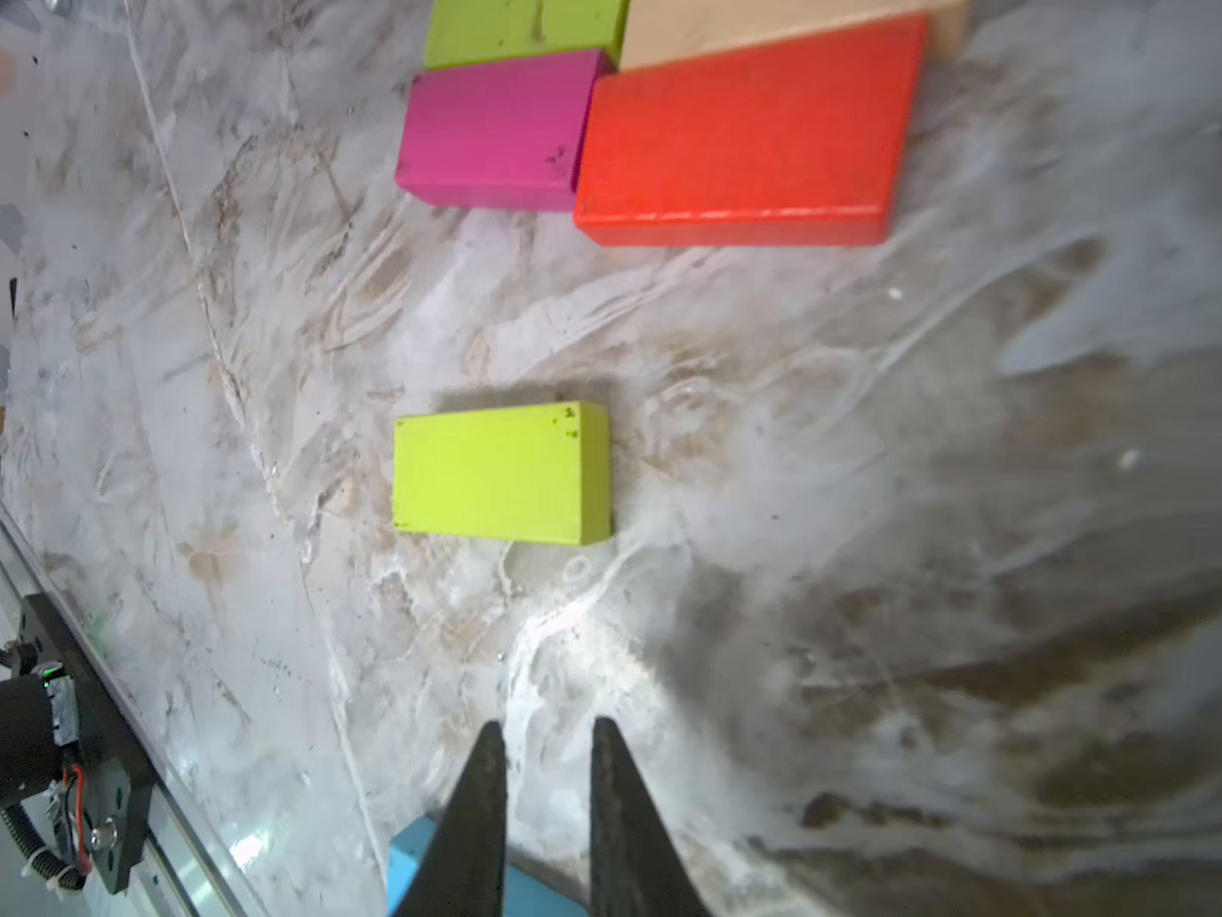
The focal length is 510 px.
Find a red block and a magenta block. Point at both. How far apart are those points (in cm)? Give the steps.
Red block: pixel (739, 147), depth ≈ 9.4 cm
Magenta block: pixel (495, 119), depth ≈ 12.5 cm
Offset across the image ≈ 5.3 cm
Depth offset = 12.5 - 9.4 = 3.1 cm
Straight-line distance = √(offset across the image² + depth offset²) = √(5.3² + 3.1²) = 6.1 cm
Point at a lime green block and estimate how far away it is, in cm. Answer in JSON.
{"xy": [505, 475], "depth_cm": 12.3}
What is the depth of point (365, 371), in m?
0.17
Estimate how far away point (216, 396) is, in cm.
22.8
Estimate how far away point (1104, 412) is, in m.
0.08
